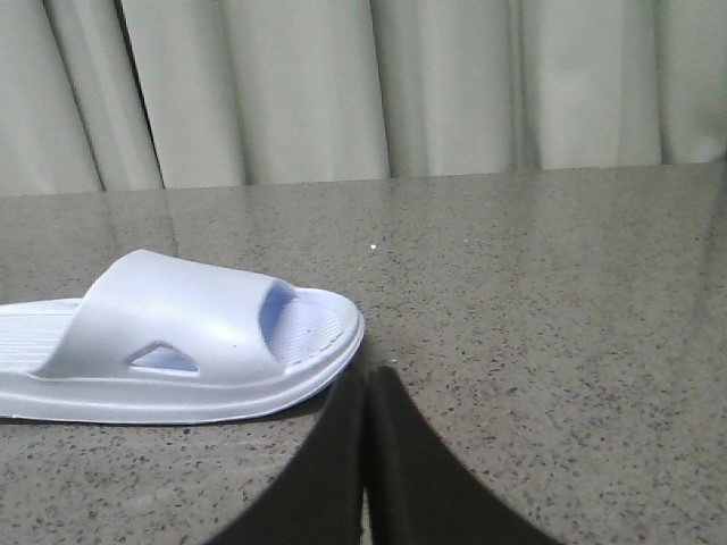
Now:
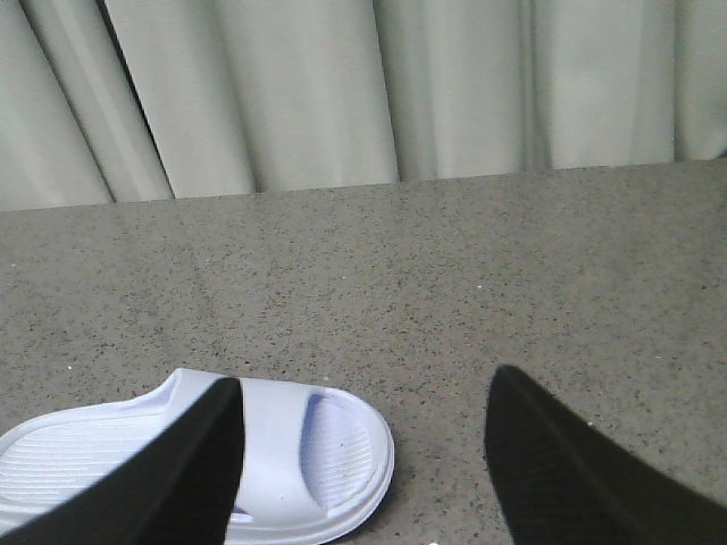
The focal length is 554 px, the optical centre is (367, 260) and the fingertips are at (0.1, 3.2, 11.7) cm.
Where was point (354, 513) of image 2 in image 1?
[315, 373]
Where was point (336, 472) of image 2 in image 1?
[301, 350]
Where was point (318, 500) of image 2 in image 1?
[276, 357]
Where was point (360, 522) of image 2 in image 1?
[320, 386]
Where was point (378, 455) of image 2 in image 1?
[346, 322]
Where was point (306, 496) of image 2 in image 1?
[262, 348]
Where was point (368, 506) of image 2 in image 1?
[331, 367]
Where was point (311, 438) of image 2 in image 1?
[277, 330]
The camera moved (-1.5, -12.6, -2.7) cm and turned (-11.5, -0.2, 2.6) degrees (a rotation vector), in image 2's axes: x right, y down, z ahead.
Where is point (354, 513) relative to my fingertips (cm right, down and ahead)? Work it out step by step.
Match in image 1: (315, 373)
Lens distortion: small
Without the rotation = (315, 373) rotated by (11.5, 0.2, -2.6) degrees = (321, 262)
Disparity in y = 262 − 513 = -251 px
Pixels from centre = 262 − 260 = 2 px
Depth = (focal length × move down − pixels from centre × move ahead) / disparity = (554 × (-12.6) − 2 × (-2.7)) / (-251) = (-6980.4 − (-5.4)) / (-251) = -6975 / (-251) = 27.8 cm
Right of the camera = (x − centre x) × depth / focal length = (354 − 367) × 27.8 / 554 = -0.7 cm
Down from the camera = (y − centre y) × depth / focal length = (513 − 260) × 27.8 / 554 = 12.7 cm
Offset = (right, down, depth) − fingertips = (-0.7, 12.7, 27.8) − (0.1, 3.2, 11.7) = (-0.8, 9.5, 16.1) cm
If I closed now, would that point be between the fingertips? no
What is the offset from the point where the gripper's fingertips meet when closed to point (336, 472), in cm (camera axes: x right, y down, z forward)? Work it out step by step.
Match in image 1: (301, 350)
Lens distortion: small
Without the rotation = (301, 350) rotated by (11.5, 0.2, -2.6) degrees = (305, 241)
Disparity in y = 241 − 472 = -231 px
Pixels from centre = 241 − 260 = -19 px
Depth = (focal length × move down − pixels from centre × move ahead) / disparity = (554 × (-12.6) − (-19) × (-2.7)) / (-231) = (-6980.4 − 51.3) / (-231) = -7031.7 / (-231) = 30.4 cm
Right of the camera = (x − centre x) × depth / focal length = (336 − 367) × 30.4 / 554 = -1.7 cm
Down from the camera = (y − centre y) × depth / focal length = (472 − 260) × 30.4 / 554 = 11.6 cm
Offset = (right, down, depth) − fingertips = (-1.7, 11.6, 30.4) − (0.1, 3.2, 11.7) = (-1.8, 8.4, 18.7) cm
If I closed now, would that point be between the fingertips? no
